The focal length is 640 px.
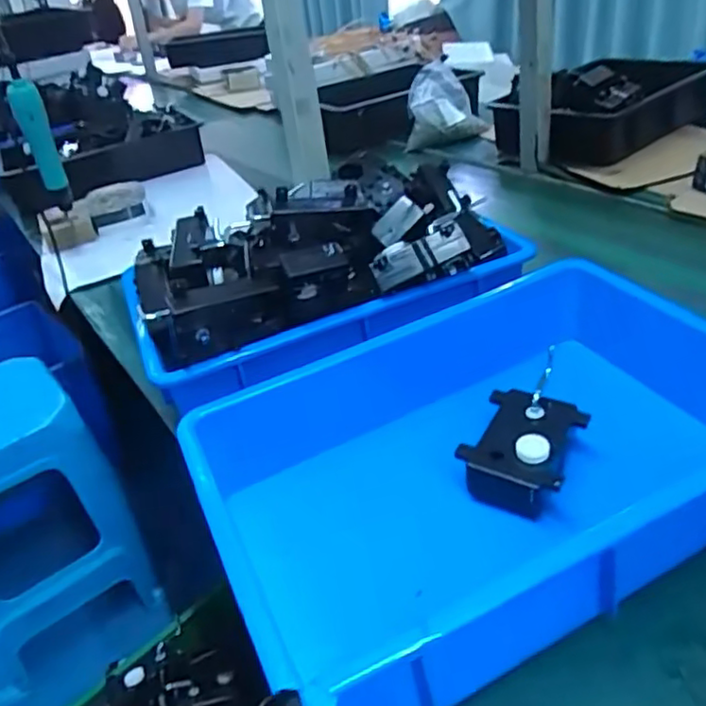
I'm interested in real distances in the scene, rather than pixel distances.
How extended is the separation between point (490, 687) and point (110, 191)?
1.153 meters

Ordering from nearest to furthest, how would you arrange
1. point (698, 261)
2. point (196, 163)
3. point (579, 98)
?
point (698, 261) < point (579, 98) < point (196, 163)

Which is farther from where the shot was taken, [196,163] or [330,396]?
[196,163]

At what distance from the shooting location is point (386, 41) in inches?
67.40

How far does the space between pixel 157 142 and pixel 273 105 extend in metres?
0.575

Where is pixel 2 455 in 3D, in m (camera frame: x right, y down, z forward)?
(-0.601, 0.173, 1.126)

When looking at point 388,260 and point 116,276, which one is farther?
point 116,276

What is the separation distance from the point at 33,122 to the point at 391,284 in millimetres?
654

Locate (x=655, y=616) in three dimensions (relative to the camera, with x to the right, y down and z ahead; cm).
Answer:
(19.9, 17.2, 43.4)

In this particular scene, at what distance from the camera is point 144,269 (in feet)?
2.291

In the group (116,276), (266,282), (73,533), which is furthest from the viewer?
(73,533)

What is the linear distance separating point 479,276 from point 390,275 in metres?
0.100

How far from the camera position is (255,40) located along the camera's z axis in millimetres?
2472

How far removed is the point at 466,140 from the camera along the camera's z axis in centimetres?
135.4

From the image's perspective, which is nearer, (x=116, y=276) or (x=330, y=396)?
(x=330, y=396)

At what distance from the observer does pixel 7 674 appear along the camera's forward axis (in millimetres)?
1304

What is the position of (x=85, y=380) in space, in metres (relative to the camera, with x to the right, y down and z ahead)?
(-0.622, 0.061, 1.510)

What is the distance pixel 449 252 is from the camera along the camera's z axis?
0.630 m

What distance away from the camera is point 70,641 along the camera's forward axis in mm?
1326

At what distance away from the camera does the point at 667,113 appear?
137.0 cm

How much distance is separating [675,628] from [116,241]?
1.016 meters

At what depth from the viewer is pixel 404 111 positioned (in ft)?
4.626

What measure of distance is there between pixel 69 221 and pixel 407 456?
32.50 inches
